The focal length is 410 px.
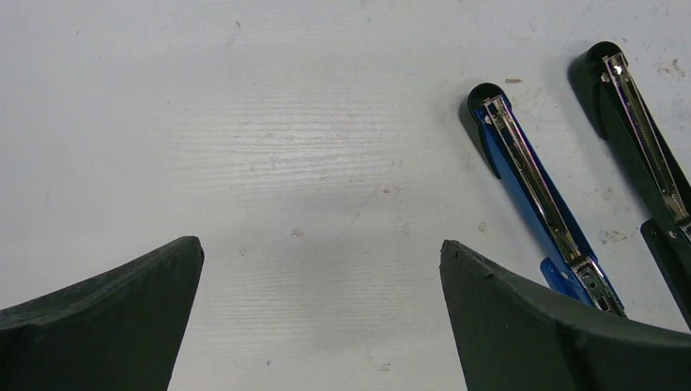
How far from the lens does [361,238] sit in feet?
0.975

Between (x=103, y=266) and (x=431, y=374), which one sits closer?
(x=103, y=266)

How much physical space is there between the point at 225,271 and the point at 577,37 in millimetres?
311

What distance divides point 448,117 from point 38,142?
11.52 inches

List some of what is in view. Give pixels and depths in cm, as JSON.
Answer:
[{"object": "blue stapler", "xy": [539, 190], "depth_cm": 27.9}]

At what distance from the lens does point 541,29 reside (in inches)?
11.90

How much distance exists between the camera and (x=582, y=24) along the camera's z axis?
0.999 ft

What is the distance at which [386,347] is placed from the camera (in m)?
0.301

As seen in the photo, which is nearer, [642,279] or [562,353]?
[562,353]

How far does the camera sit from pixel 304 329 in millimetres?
296

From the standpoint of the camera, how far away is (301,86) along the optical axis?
29.1 centimetres

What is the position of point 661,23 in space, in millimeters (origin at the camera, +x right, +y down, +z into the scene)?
(236, -129, 309)

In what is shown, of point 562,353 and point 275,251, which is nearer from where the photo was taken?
point 562,353

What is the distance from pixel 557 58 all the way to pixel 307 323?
0.883ft

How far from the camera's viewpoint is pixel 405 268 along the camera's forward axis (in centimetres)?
30.0

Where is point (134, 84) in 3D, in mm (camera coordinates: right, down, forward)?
(-149, -78, 282)

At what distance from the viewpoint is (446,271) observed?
0.467 feet

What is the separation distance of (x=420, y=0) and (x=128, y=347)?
0.288 m
